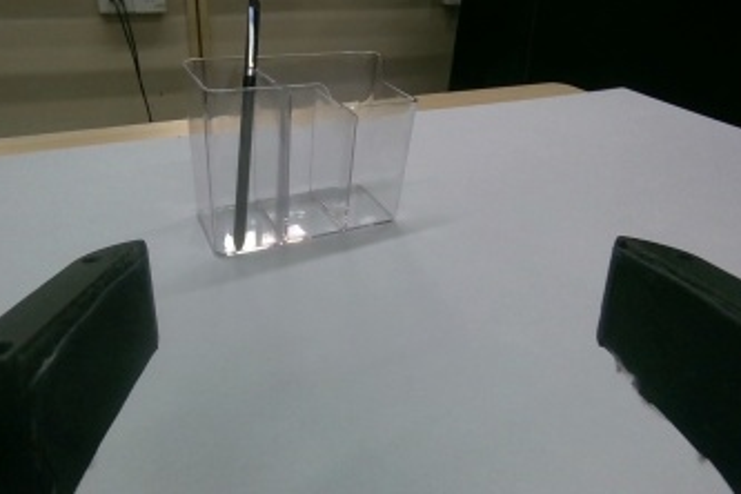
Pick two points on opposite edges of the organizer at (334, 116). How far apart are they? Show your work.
Actual size ≈ 11.5 cm
Edges: (298, 56), (311, 238)
Size in pixels = √((311 − 298)² + (238 − 56)²) = 182 px
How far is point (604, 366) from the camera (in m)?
0.237
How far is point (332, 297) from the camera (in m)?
0.266
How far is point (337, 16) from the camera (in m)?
1.627
